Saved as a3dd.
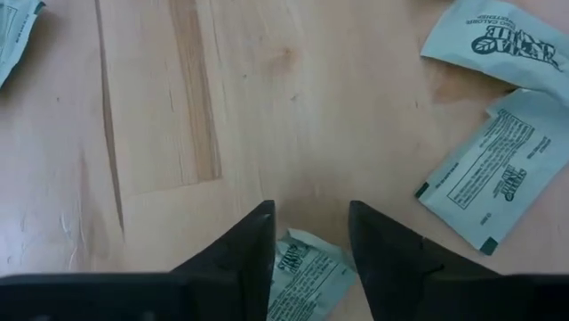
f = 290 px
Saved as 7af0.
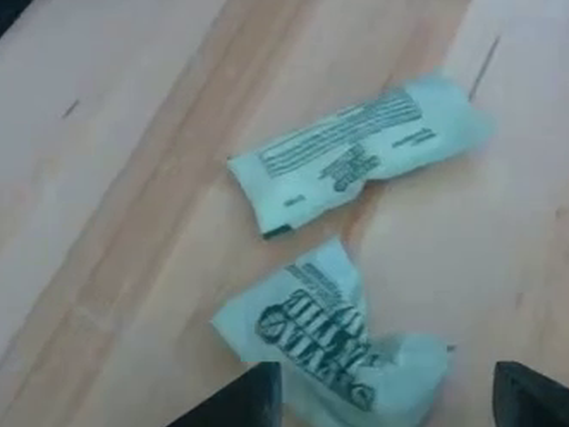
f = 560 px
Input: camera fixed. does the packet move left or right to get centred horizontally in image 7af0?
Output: left
